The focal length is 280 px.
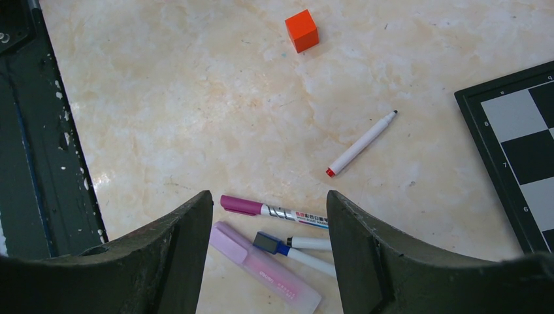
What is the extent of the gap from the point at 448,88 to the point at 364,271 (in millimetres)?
236

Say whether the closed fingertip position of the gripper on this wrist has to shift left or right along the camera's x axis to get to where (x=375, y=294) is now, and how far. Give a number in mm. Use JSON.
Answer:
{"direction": "right", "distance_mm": 32}

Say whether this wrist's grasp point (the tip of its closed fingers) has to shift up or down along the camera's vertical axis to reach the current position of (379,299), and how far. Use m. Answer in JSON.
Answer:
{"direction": "down", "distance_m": 0.018}

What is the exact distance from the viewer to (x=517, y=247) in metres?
0.226

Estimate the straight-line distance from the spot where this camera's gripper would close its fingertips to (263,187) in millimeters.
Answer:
129

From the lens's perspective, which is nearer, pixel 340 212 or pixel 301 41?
pixel 340 212

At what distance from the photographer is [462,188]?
0.241 metres

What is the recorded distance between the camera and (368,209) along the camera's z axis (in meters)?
0.254

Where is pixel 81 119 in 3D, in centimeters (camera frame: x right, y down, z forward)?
(-23.6, -4.8, 33.8)

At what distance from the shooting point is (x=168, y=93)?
31.9cm

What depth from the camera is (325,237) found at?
257mm

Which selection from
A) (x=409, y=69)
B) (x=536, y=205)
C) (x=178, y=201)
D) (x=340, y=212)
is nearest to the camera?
(x=340, y=212)

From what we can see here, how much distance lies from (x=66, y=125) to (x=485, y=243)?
456 millimetres

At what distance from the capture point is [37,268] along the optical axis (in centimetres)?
4.1

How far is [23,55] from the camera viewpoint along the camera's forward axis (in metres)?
0.372

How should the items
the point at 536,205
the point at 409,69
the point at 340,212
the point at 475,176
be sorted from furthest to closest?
1. the point at 409,69
2. the point at 475,176
3. the point at 536,205
4. the point at 340,212

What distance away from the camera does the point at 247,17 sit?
315 millimetres

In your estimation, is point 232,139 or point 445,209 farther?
point 232,139

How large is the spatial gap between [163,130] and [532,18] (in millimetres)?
374

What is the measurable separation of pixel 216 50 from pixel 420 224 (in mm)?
272

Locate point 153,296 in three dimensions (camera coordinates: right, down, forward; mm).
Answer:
(-33, 37, 76)

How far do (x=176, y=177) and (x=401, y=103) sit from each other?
23.8 centimetres

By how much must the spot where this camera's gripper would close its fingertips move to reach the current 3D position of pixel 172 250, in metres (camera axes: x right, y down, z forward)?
(-0.029, 0.008, -0.060)

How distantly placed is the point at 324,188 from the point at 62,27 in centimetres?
40.2

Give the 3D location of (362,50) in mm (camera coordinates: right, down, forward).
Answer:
(85, -108, 281)

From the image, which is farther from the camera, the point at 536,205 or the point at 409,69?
the point at 409,69

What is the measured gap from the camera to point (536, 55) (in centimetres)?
24.7
